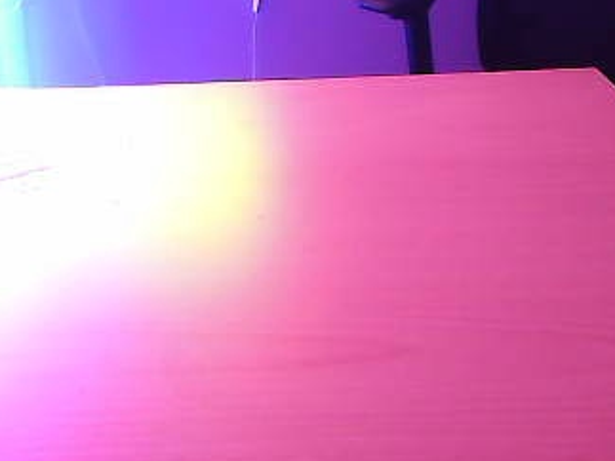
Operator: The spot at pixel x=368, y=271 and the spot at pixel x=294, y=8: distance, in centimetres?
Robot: about 148 cm
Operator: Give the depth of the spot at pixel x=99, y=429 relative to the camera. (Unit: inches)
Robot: about 14 in
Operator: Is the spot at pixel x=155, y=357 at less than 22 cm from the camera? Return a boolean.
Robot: false
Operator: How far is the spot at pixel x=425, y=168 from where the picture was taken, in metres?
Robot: about 0.56 m
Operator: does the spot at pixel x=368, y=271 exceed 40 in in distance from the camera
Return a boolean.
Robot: false
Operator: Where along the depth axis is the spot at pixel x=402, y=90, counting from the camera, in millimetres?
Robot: about 686 mm
